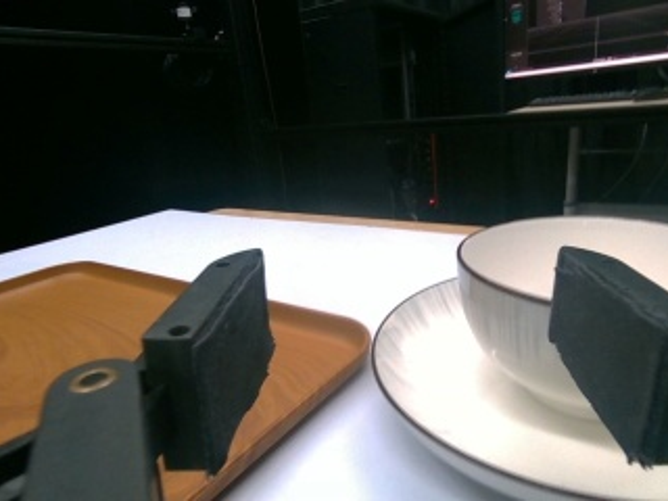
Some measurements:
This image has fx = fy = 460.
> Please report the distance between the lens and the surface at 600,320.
8.0 centimetres.
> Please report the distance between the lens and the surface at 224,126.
163.4 centimetres.
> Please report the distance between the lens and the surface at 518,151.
173.8 centimetres.
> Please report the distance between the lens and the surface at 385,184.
173.6 centimetres.
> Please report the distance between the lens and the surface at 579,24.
142.7 centimetres.
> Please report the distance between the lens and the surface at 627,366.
7.2 centimetres.
